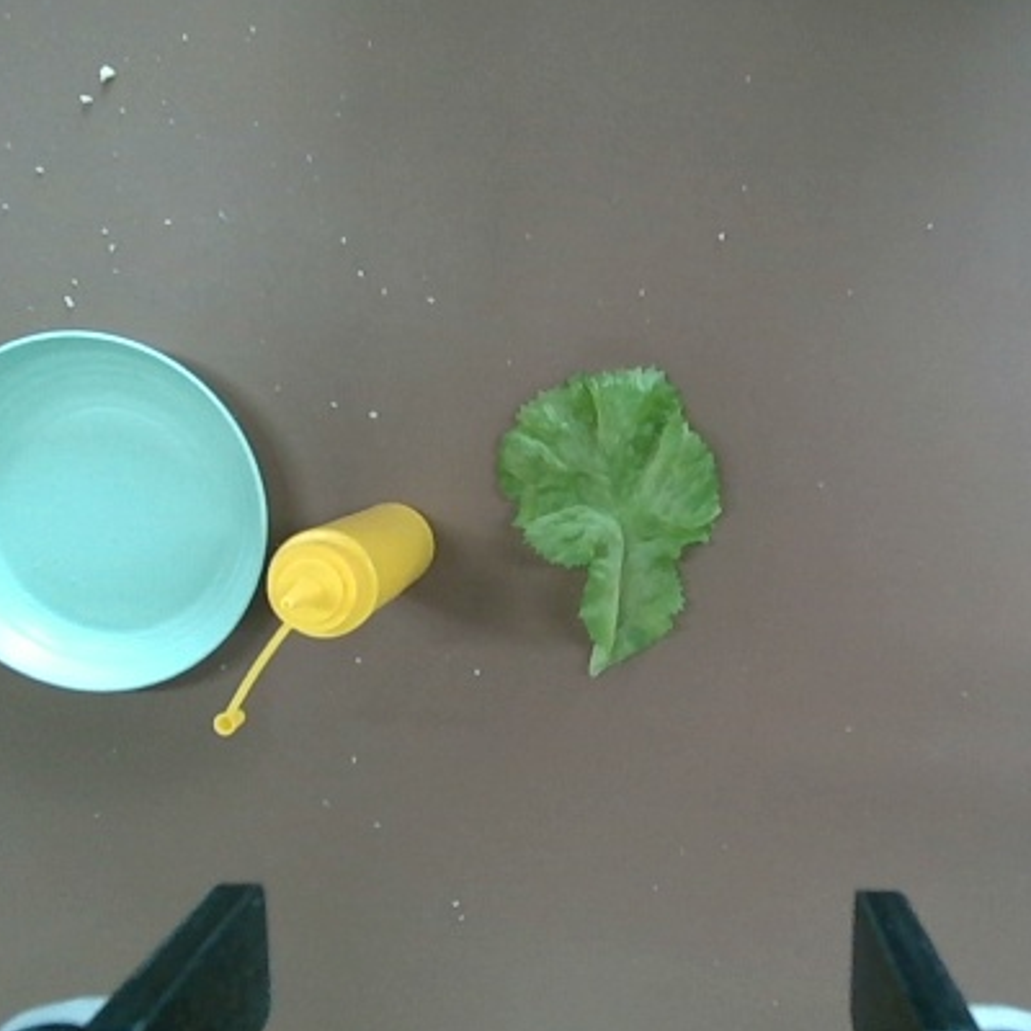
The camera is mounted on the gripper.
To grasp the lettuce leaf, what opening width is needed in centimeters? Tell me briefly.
About 10.9 cm, judging by the image.

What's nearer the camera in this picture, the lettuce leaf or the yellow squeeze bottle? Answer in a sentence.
The yellow squeeze bottle is closest.

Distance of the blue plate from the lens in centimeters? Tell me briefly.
56.2 cm or so.

